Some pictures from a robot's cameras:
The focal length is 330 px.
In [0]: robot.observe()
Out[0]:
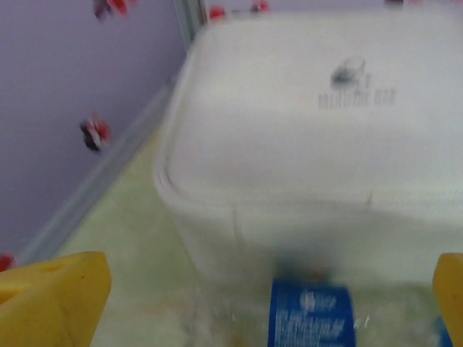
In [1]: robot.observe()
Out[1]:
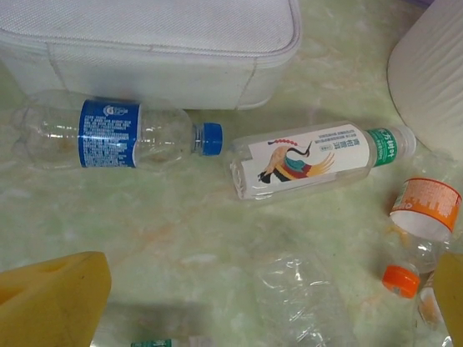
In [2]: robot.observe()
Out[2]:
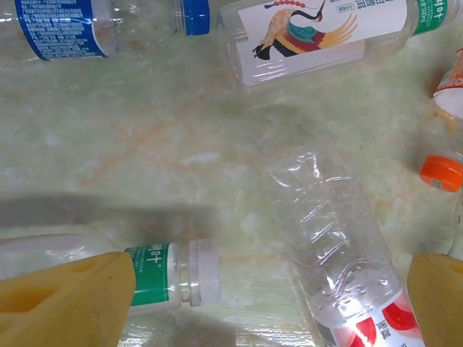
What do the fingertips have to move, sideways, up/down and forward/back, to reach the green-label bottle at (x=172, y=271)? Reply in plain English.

Looks like 5.9 cm to the left, 8.7 cm down and 6.4 cm forward.

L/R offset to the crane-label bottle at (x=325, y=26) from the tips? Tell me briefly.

Approximately 3.4 cm to the right.

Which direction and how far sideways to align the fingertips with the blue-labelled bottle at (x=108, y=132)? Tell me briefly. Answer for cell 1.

Something like 12.5 cm to the left.

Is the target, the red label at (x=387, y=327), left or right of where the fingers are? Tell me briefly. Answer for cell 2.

Right for the red label at (x=387, y=327).

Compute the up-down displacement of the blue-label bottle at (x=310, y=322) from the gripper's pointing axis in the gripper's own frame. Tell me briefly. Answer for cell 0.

Around 7.7 cm down, I think.

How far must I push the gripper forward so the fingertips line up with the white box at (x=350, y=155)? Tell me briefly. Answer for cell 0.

9.1 cm ahead.

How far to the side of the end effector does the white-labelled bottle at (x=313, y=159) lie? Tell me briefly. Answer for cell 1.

3.6 cm to the right, more or less.

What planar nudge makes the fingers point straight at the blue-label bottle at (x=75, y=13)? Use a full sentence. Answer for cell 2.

The move is 11.9 cm to the left and 4.7 cm up.

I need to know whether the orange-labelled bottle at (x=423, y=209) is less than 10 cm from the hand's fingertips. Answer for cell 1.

no

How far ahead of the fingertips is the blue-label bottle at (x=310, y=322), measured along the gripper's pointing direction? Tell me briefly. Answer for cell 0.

Around 2.7 cm forward.

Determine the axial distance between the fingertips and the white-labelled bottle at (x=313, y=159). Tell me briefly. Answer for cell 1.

Approx. 17.7 cm.

